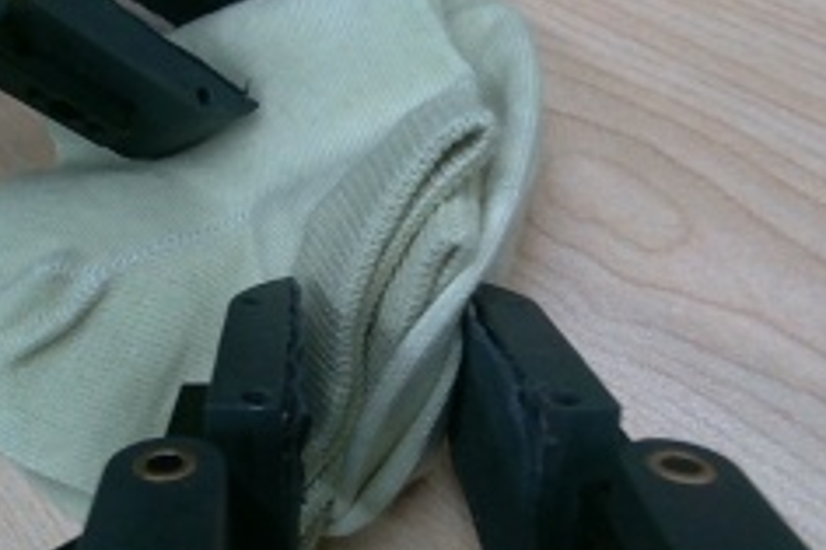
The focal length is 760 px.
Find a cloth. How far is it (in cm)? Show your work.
Pixel: (355, 194)
Edge pixels: (38, 475), (530, 53)
Size in pixels = sqrt((530 - 38)**2 + (475 - 53)**2) = 648 px
Actual size ~ 8.8 cm
Depth = focal length * actual size / size in pixels = 760 * 8.8 / 648 = 10.3 cm
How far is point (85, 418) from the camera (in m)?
0.10
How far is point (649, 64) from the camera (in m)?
0.13
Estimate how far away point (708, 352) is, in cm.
11.2
